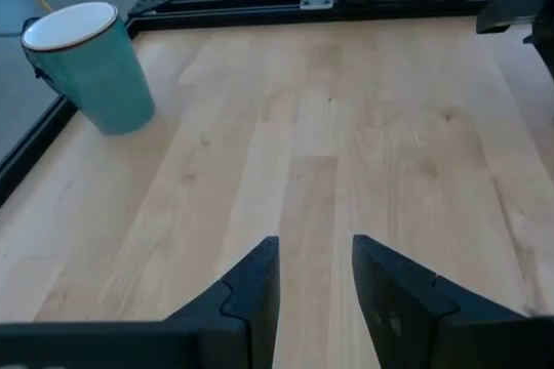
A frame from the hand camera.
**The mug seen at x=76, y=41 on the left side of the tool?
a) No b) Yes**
b)

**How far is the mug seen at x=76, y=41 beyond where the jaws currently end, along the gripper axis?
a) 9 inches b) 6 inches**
a)

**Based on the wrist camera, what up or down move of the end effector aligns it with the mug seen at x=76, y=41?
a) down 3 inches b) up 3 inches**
b)

